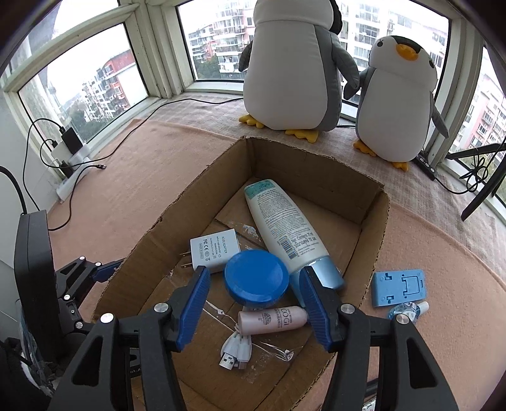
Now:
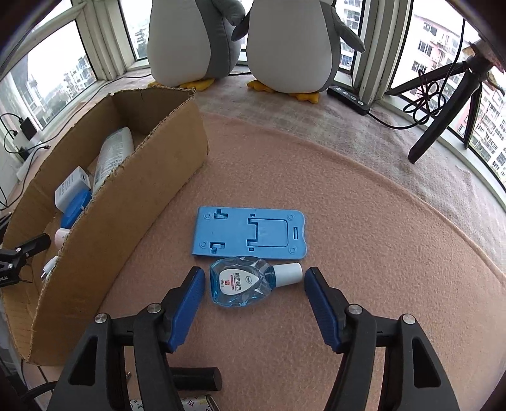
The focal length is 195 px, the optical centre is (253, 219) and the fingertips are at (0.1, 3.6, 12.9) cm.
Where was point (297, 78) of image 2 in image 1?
[398, 149]
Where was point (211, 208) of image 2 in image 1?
[382, 273]
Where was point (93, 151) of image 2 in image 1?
[220, 198]
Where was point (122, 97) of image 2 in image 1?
[268, 148]
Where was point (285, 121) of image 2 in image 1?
[395, 191]
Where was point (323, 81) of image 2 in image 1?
[415, 154]
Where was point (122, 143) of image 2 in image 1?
[294, 208]
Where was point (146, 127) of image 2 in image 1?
[290, 184]
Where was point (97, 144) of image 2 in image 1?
[224, 191]
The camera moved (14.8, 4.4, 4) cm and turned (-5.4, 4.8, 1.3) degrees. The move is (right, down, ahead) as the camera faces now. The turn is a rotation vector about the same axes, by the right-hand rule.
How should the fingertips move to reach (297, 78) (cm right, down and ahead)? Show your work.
Match in image 1: (398, 149)
Lens distortion: too large to triangulate
Depth ≈ 19.0 cm
Right of the camera ≈ 5.3 cm
Down from the camera ≈ -17.4 cm
Offset = (right, down, depth) - fingertips = (5.3, -17.4, 19.0) - (0.1, 3.6, 12.9) = (5.2, -21.0, 6.1) cm
Would closing now pinch that exact spot? no
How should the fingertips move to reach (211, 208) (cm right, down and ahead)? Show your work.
Match in image 1: (382, 273)
Lens distortion: too large to triangulate
Depth ≈ 13.7 cm
Right of the camera = (x - centre x) × depth / focal length = (211 - 253) × 13.7 / 195 = -3.0 cm
Down from the camera = (y - centre y) × depth / focal length = (208 - 219) × 13.7 / 195 = -0.8 cm
Offset = (right, down, depth) - fingertips = (-3.0, -0.8, 13.7) - (0.1, 3.6, 12.9) = (-3.1, -4.4, 0.8) cm
Would closing now pinch that exact spot? no
